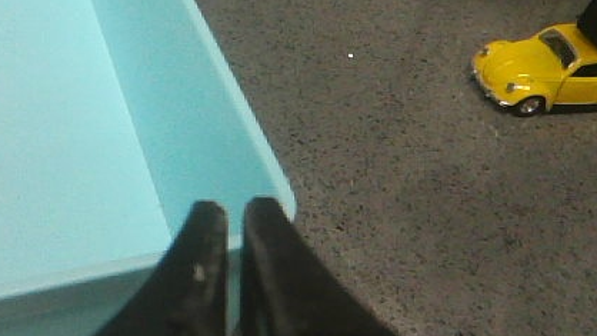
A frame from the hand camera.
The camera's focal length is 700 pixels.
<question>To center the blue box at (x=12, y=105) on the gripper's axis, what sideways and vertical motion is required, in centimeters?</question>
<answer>Move the gripper 10.8 cm left and 6.3 cm down.</answer>
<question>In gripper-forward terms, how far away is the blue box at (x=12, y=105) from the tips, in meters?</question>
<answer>Looks like 0.233 m.</answer>
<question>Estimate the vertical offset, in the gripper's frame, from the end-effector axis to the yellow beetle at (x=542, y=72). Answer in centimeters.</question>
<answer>It's 6.5 cm down.</answer>
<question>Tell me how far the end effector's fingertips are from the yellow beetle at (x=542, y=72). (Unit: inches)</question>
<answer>13.6 in, roughly.</answer>
